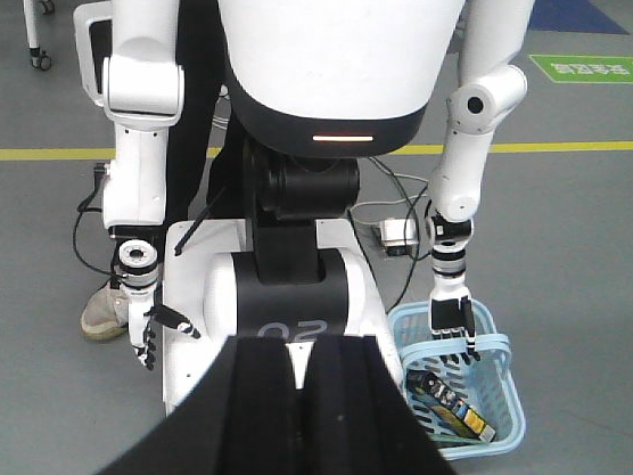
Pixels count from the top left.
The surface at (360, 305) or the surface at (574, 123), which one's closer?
surface at (360, 305)

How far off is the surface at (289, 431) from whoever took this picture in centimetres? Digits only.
9.2

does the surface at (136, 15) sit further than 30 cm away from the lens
yes

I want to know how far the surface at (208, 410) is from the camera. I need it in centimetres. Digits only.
9.3

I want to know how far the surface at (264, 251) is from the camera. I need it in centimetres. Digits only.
100.8

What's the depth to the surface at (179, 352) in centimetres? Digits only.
99.0

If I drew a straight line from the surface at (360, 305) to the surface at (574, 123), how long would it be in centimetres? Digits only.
179.8

